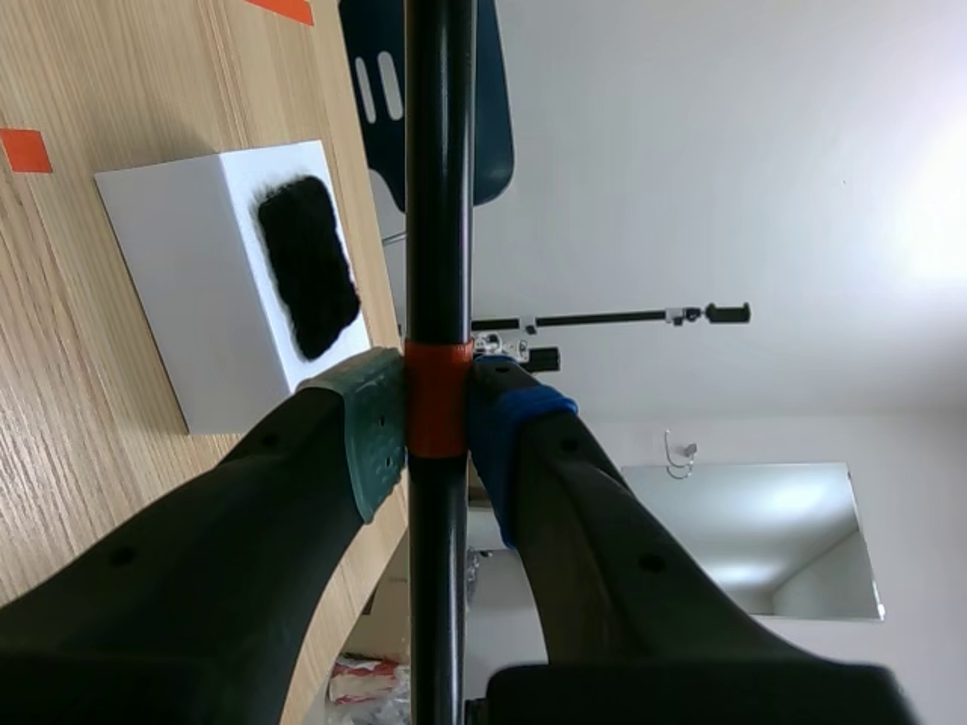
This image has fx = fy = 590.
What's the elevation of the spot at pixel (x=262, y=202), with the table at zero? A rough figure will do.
~79 mm.

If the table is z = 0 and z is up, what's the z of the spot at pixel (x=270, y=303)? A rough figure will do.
~79 mm.

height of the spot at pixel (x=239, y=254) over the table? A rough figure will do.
~74 mm.

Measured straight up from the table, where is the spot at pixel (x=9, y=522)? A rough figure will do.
~0 mm.

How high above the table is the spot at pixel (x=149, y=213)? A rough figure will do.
~28 mm.

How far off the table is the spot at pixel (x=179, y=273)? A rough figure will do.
~35 mm.

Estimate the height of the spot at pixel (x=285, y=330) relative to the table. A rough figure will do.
~79 mm.

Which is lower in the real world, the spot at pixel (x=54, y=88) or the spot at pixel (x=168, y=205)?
The spot at pixel (x=54, y=88).

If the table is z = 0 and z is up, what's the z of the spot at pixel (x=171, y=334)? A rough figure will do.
~16 mm.

